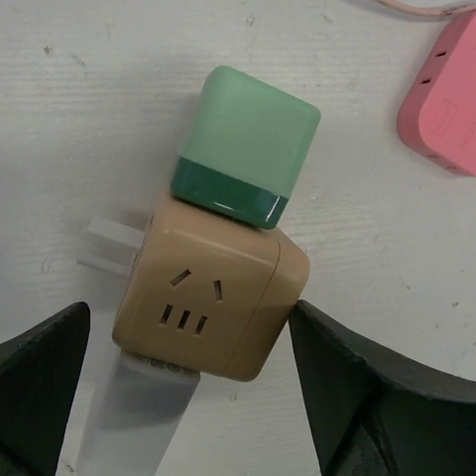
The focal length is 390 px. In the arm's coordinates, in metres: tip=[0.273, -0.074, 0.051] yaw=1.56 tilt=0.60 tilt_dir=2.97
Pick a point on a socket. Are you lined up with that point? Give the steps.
Socket: at (217, 283)
Spot straight below the gripper: (190, 305)
Gap right in the picture ≈ 0.008 m
Gap up in the picture ≈ 0.016 m
Picture right, in the arm's axes = (cos(yaw), sin(yaw)) = (cos(1.56), sin(1.56)) = (0.011, 1.000)
Picture up, in the arm's axes = (-sin(yaw), cos(yaw)) = (-1.000, 0.011)
Move = gap right × picture right + gap up × picture up = 0.008 × (0.011, 1.000) + 0.016 × (-1.000, 0.011) = (-0.016, 0.008) m
New position = tip + move = (0.273, -0.074) + (-0.016, 0.008) = (0.257, -0.066) m
Length of the move = √((-0.016)² + 0.008²) = 0.018 m
Lined up (within 0.02 m)? 0.018 < 0.02, so yes
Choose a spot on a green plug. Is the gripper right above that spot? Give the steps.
Green plug: at (248, 143)
Spot straight below the gripper: (190, 305)
Gap right in the picture ≈ 0.019 m
Gap up in the picture ≈ 0.061 m
Picture right, in the arm's axes = (cos(yaw), sin(yaw)) = (cos(1.56), sin(1.56)) = (0.011, 1.000)
Picture up, in the arm's axes = (-sin(yaw), cos(yaw)) = (-1.000, 0.011)
Move = gap right × picture right + gap up × picture up = 0.019 × (0.011, 1.000) + 0.061 × (-1.000, 0.011) = (-0.061, 0.020) m
New position = tip + move = (0.273, -0.074) + (-0.061, 0.020) = (0.212, -0.054) m
Length of the move = √((-0.061)² + 0.020²) = 0.064 m
Lined up (within 0.02 m)? 0.064 ≥ 0.02, so no
